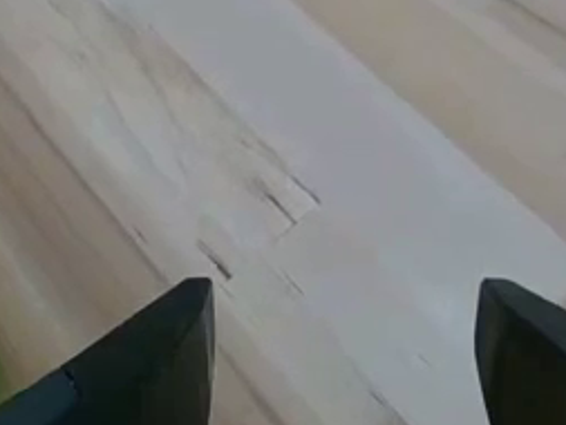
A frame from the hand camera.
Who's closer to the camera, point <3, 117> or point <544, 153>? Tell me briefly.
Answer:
Going with point <544, 153>.
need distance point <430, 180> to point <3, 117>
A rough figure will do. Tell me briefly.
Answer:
It's about 157 mm.
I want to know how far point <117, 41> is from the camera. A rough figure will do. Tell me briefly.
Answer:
That's 272 mm.
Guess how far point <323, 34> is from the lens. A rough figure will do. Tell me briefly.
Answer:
I'd estimate 259 mm.
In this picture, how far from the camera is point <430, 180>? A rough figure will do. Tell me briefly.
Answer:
Maybe 231 mm.
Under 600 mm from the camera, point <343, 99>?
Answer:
Yes.
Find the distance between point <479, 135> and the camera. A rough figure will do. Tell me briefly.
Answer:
Maybe 234 mm.
